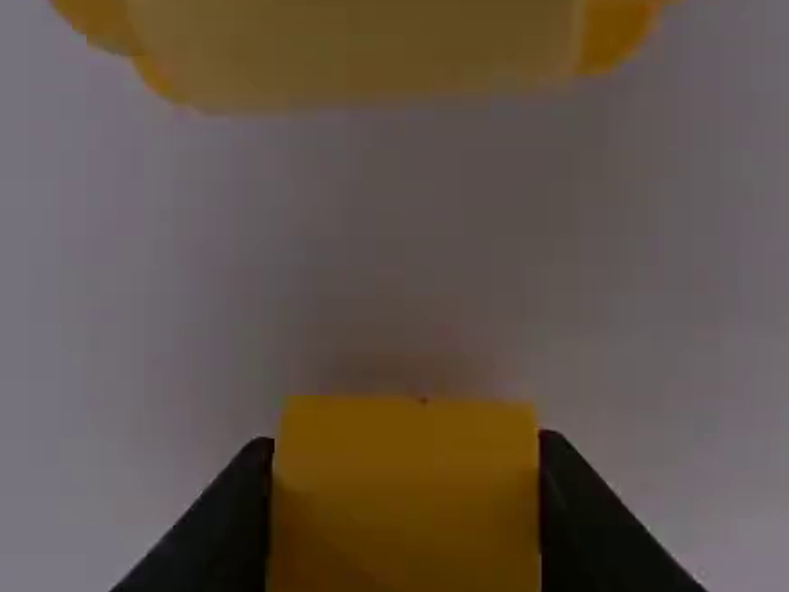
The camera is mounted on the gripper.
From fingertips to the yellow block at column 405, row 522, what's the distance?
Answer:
The fingertips are 0.6 inches from the yellow block at column 405, row 522.
